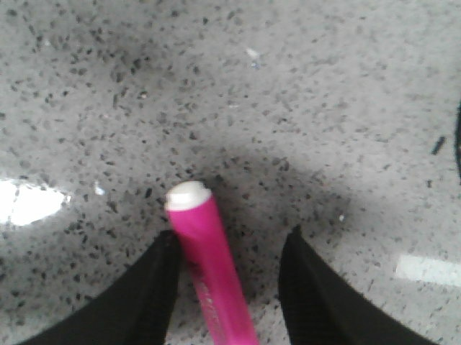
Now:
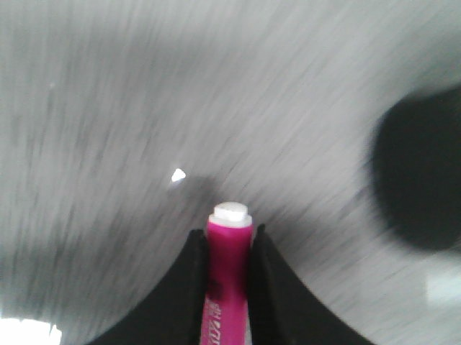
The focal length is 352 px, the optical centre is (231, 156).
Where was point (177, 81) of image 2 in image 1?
out of view
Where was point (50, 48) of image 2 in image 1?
out of view
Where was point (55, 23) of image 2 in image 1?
out of view
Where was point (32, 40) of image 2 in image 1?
out of view
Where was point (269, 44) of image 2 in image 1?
out of view
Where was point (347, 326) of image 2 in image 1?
on the gripper
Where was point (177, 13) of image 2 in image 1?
out of view
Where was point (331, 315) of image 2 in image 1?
on the gripper
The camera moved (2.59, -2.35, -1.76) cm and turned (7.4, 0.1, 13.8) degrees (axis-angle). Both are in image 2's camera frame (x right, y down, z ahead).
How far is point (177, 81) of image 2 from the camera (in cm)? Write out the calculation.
In image 1: out of view, so can't triangulate
Estimated depth ≈ 15.6 cm
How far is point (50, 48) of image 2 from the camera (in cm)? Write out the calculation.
In image 1: out of view, so can't triangulate
Estimated depth ≈ 14.1 cm
